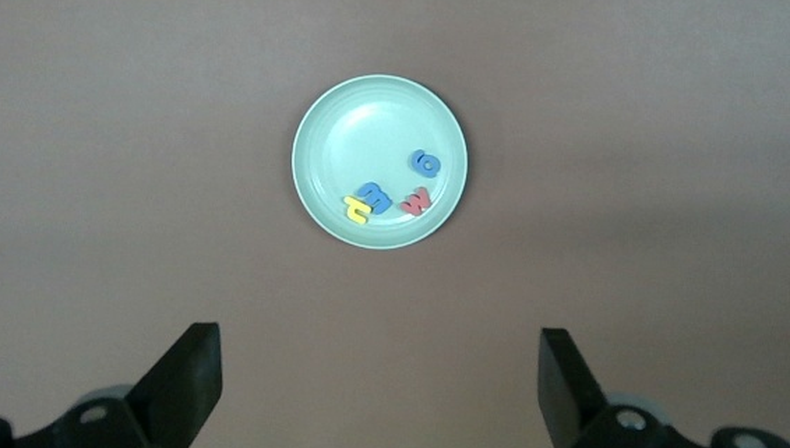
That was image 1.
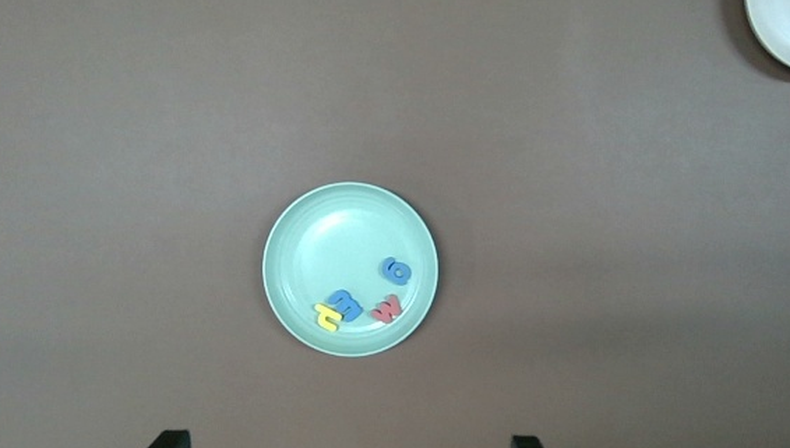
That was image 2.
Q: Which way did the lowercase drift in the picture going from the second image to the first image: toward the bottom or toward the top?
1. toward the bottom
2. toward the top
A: 2. toward the top
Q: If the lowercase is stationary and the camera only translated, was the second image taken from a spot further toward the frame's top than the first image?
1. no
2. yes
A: 2. yes
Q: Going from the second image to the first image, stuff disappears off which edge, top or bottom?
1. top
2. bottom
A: 1. top
